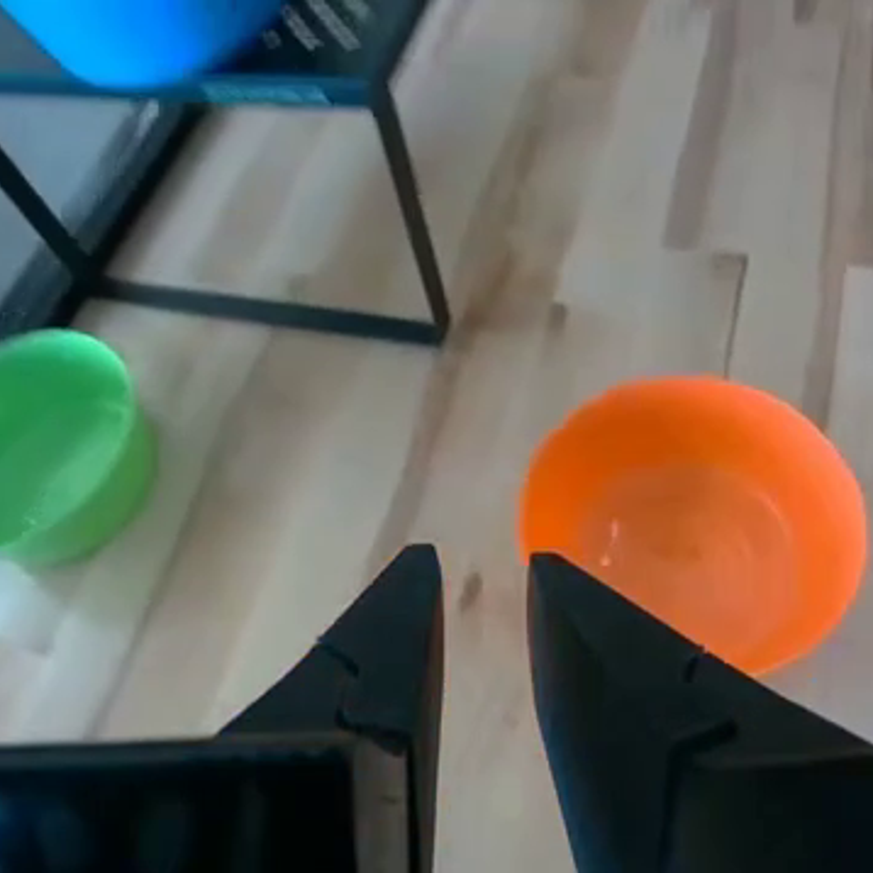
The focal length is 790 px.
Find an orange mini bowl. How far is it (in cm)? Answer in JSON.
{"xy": [691, 496], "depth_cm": 32.9}
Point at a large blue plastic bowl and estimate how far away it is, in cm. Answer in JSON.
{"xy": [132, 45], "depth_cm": 26.3}
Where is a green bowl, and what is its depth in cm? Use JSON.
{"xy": [30, 462], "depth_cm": 40.9}
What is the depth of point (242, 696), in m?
0.329
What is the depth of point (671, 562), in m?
0.317
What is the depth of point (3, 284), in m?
1.823
